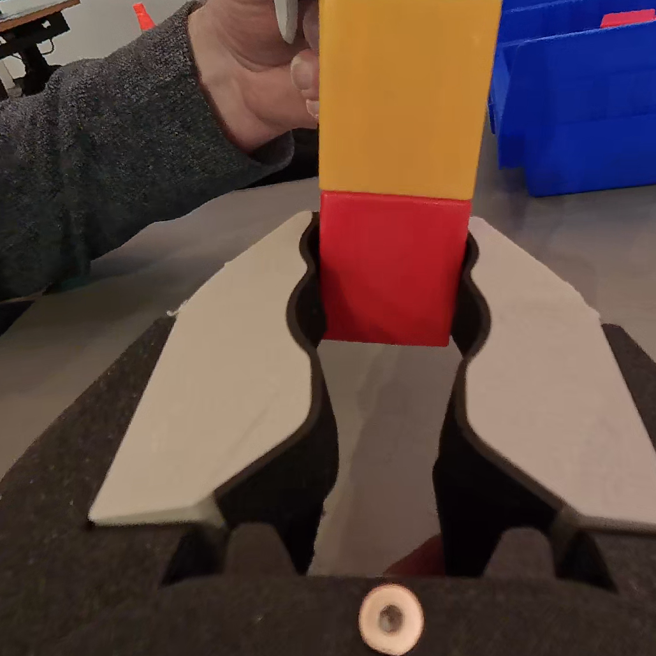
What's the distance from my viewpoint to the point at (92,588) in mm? 62 mm.
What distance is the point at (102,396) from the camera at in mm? 83 mm.
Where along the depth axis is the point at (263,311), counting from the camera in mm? 95 mm.
